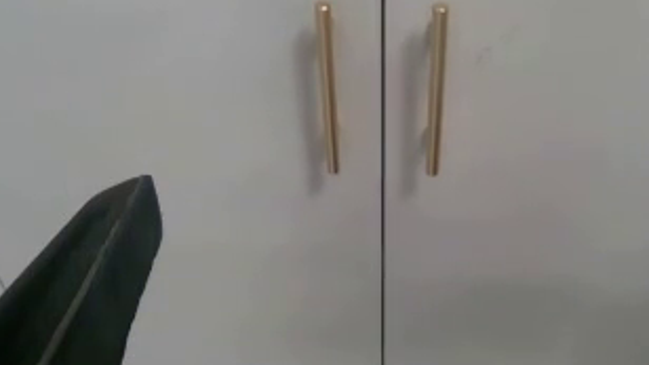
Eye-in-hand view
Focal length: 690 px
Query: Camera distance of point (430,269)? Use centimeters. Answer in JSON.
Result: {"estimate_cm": 68.7}
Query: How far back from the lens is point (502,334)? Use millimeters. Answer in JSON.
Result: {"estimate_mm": 751}
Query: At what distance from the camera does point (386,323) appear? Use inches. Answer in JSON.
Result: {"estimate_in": 29.4}
